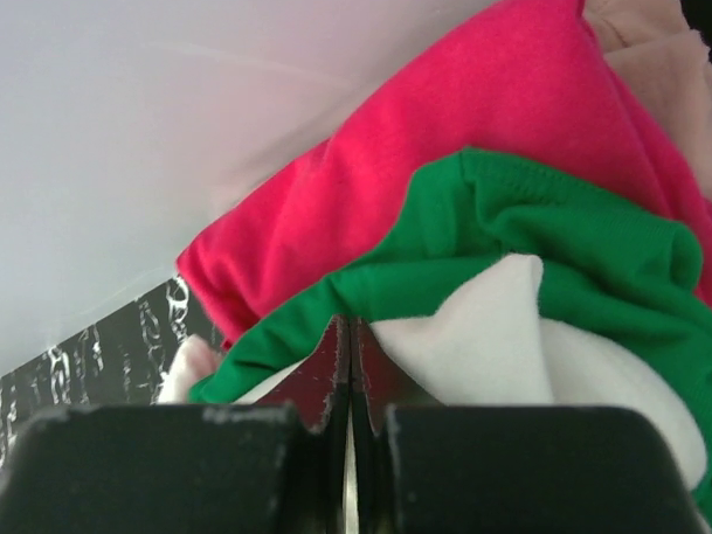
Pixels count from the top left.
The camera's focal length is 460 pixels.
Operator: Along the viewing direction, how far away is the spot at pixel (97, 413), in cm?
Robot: 3.4 centimeters
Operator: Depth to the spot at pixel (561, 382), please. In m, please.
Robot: 0.111 meters
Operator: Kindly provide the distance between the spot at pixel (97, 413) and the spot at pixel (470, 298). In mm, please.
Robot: 99 millimeters
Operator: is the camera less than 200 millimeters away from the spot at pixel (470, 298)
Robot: yes
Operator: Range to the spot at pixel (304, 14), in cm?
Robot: 14.2 centimeters
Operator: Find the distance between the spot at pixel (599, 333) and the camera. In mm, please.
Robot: 121 millimeters
